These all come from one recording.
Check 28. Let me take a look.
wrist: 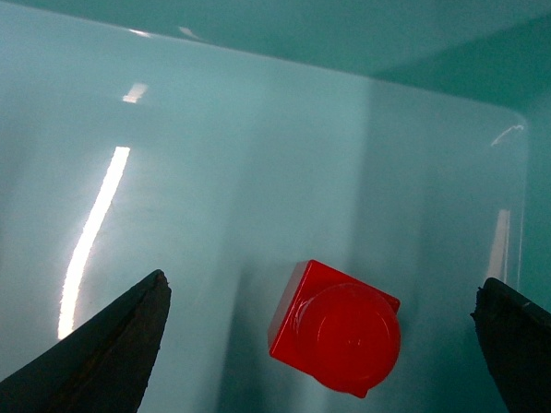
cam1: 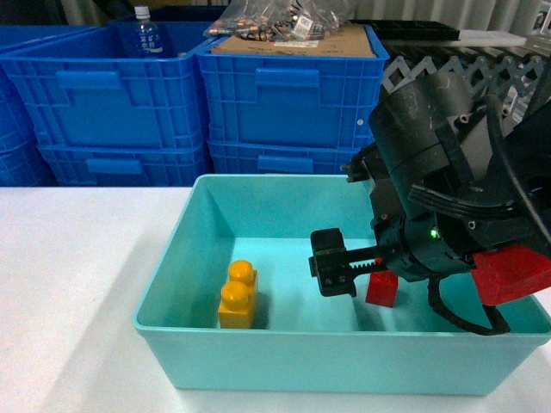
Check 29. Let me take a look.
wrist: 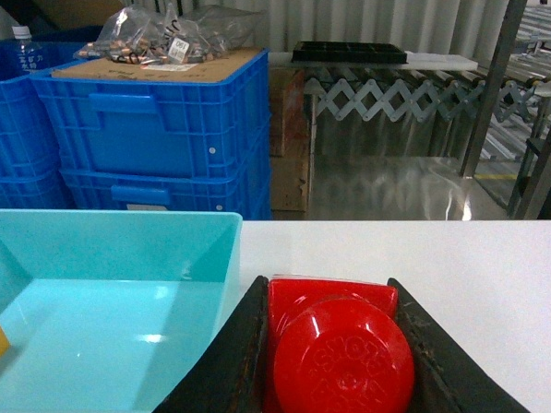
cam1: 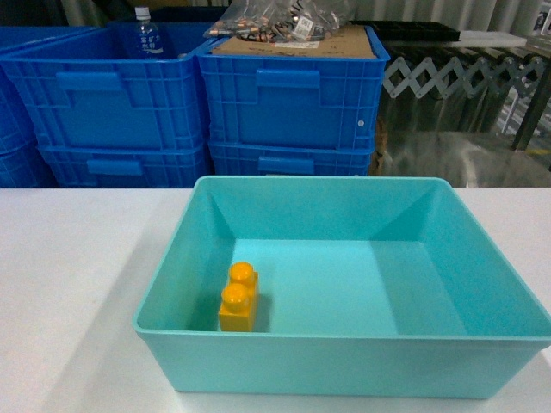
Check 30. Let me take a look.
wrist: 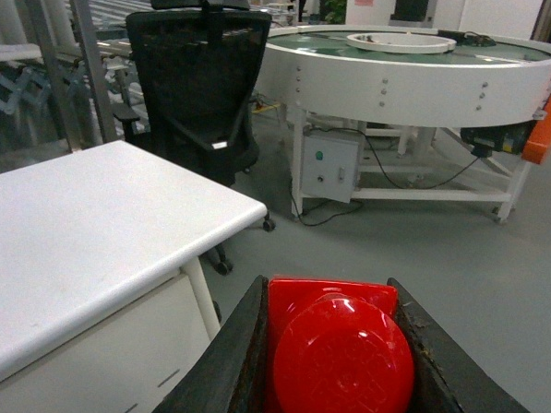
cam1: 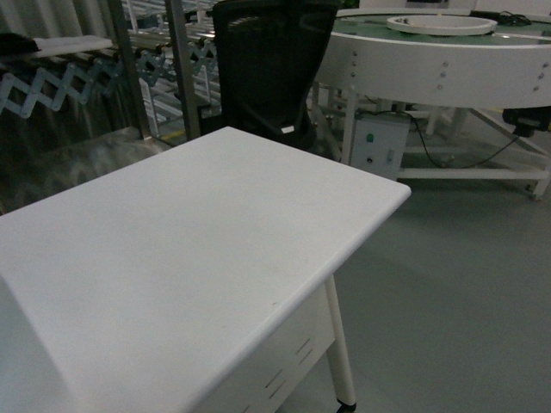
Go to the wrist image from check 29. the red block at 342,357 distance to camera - 3 inches.
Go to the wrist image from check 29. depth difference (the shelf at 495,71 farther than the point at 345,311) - 42 inches.
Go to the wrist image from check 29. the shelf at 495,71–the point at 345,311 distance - 53 inches.
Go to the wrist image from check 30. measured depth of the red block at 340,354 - 3 inches.
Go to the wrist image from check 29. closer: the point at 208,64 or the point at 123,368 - The point at 123,368.
